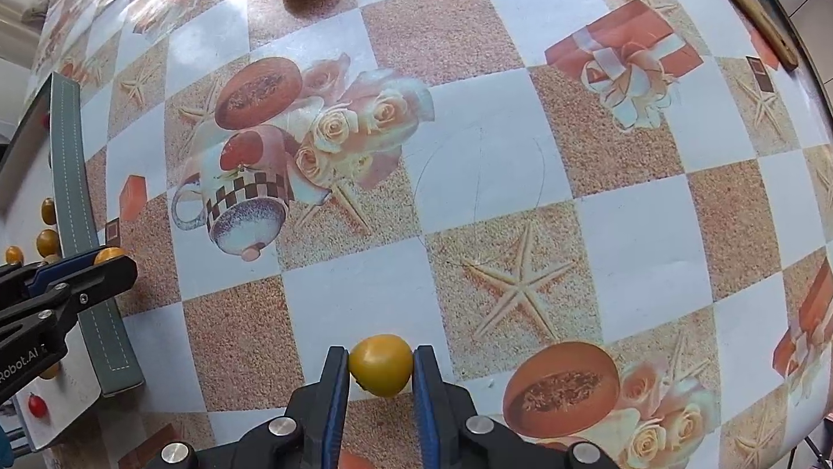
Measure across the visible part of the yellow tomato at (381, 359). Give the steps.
Actual size ≈ 2.0 cm
Opposite edges: (381, 334), (381, 395)
Size in pixels = 395 − 334 = 61 px
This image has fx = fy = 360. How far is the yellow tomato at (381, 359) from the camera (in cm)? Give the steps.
Depth = focal length × actual size / size in pixels = 360 × 2.0 / 61 = 11.8 cm
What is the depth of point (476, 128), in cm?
14.0
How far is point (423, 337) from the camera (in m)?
0.144
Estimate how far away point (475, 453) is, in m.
0.069
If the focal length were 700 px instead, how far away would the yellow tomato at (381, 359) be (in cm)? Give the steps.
Depth = focal length × actual size / size in pixels = 700 × 2.0 / 61 = 23.0 cm
